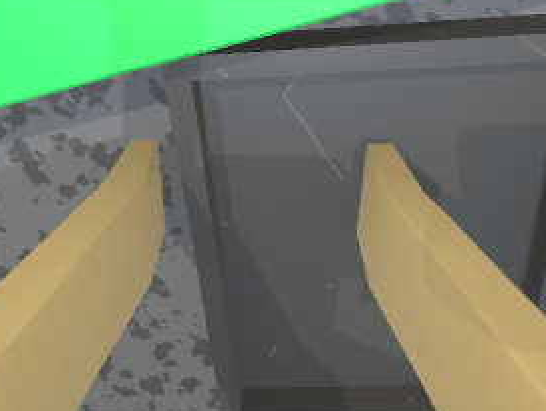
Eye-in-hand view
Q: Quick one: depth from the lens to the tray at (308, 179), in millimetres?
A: I'd say 123 mm.
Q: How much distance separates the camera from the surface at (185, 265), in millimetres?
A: I'd estimate 142 mm.
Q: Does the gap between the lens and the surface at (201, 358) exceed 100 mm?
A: yes
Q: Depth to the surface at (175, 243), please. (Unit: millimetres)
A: About 138 mm.
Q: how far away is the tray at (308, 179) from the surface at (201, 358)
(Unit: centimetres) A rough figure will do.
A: That's roughly 7 cm.
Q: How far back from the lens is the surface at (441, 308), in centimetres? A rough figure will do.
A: It's roughly 8 cm from the lens.
